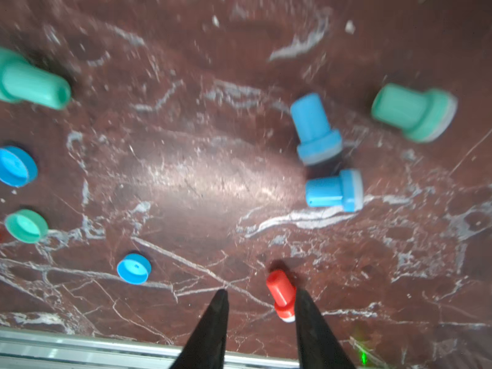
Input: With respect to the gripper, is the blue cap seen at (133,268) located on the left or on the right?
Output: Left.
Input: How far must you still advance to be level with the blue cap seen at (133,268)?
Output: Approx. 7.0 cm.
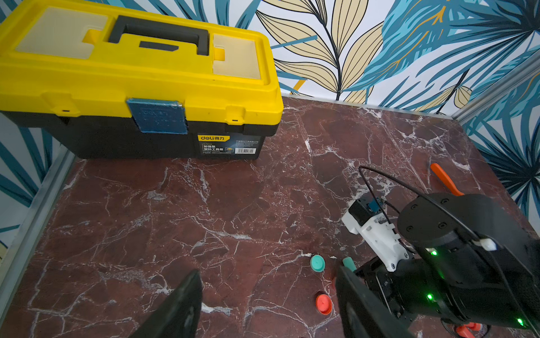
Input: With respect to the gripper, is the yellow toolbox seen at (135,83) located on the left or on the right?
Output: Left.
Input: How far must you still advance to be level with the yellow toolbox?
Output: Approx. 19.0 cm.
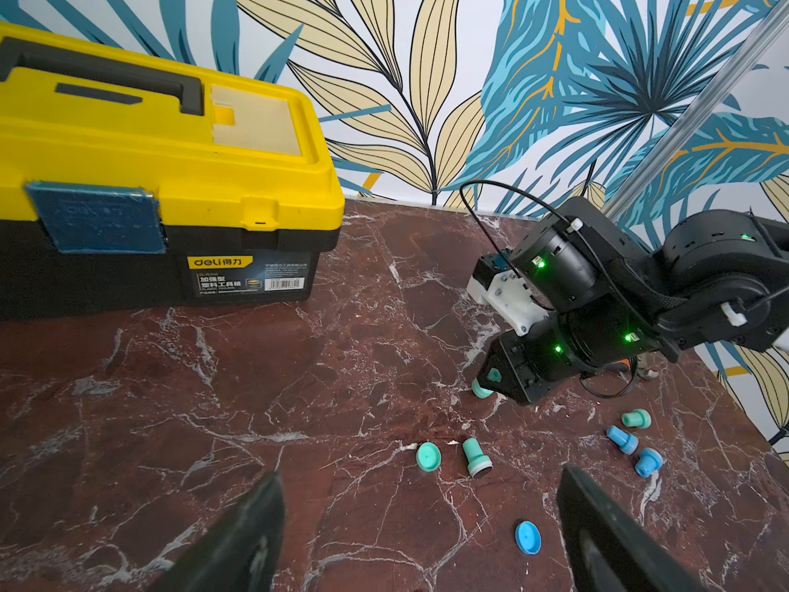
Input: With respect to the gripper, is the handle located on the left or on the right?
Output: Left.
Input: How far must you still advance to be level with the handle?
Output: Approx. 26.4 cm.
